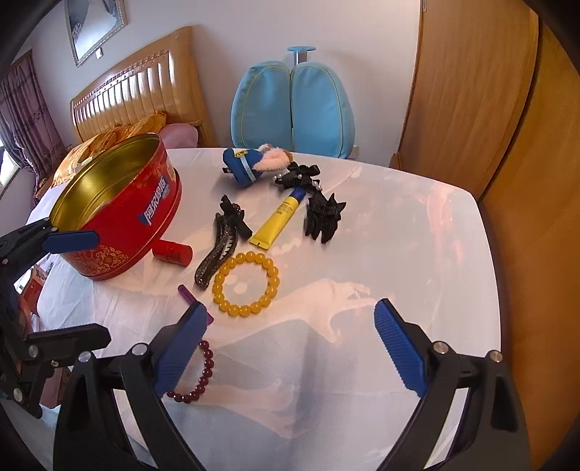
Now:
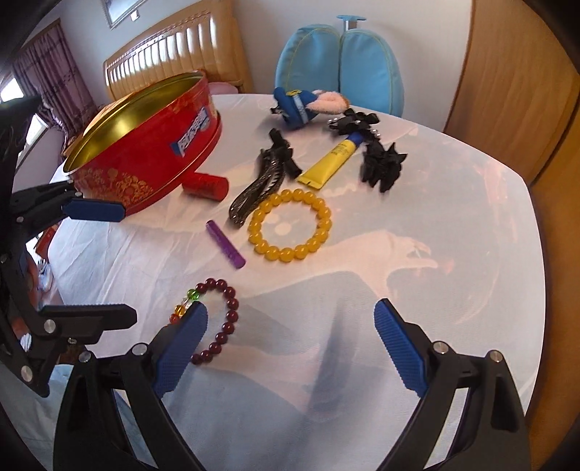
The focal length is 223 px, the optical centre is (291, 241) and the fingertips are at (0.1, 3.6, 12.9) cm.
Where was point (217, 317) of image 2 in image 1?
[198, 365]
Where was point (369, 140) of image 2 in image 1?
[311, 193]
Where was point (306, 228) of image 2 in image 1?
[259, 286]
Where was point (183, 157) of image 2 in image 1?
[150, 225]
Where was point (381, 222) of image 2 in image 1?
[324, 271]
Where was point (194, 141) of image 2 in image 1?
[157, 210]
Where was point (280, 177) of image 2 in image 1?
[234, 242]
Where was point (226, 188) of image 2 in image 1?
[190, 255]
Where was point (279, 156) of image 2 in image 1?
[231, 224]
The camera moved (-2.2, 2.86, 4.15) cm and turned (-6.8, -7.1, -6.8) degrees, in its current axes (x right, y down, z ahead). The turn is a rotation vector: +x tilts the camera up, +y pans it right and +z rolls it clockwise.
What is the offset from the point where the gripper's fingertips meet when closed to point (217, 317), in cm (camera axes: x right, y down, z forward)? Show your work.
Match in image 1: (198, 365)
Lens distortion: too large to triangulate
Depth by eye ≈ 17.0 cm
Right of the camera ≈ -6.2 cm
Down from the camera ≈ 6.3 cm
Offset = (right, down, depth) − fingertips = (-6.2, 6.3, 17.0) − (0.1, 3.6, 12.9) = (-6.3, 2.7, 4.1) cm
Would the fingertips close on that exact spot? no
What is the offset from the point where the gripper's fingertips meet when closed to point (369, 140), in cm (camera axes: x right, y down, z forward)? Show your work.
Match in image 1: (311, 193)
Lens distortion: too large to triangulate
Depth by eye ≈ 25.1 cm
Right of the camera ≈ 9.9 cm
Down from the camera ≈ -12.9 cm
Offset = (right, down, depth) − fingertips = (9.9, -12.9, 25.1) − (0.1, 3.6, 12.9) = (9.8, -16.5, 12.2) cm
Would the fingertips close on that exact spot? no
